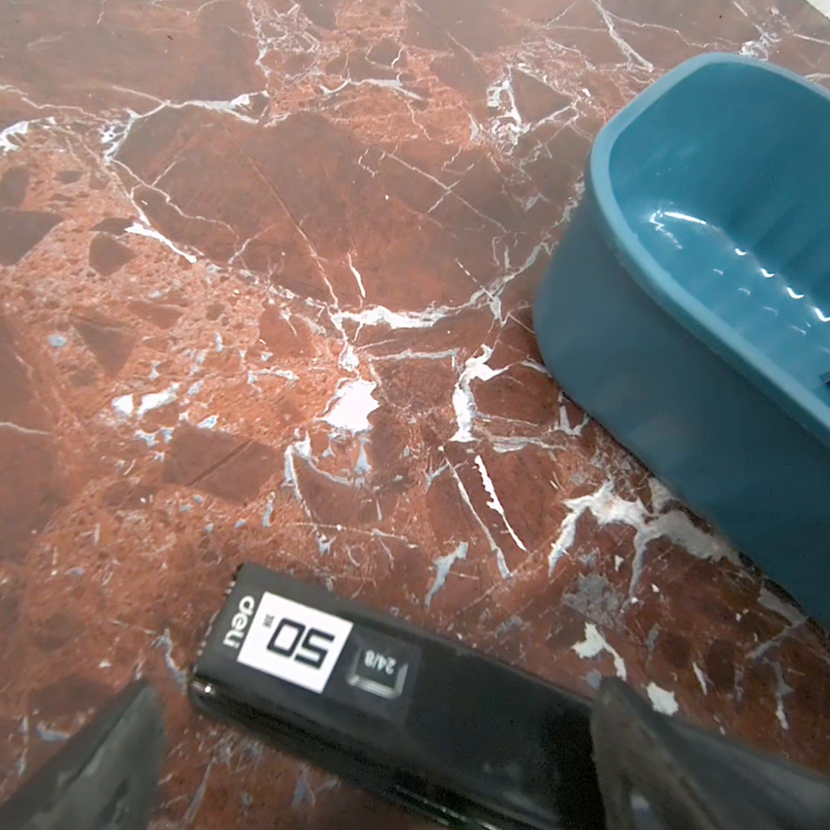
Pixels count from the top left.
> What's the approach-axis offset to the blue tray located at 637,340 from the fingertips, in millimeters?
That'd be 79mm.
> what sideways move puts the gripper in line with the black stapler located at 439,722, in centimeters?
Approximately 1.3cm to the right.
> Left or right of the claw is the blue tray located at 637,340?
Right, I think.
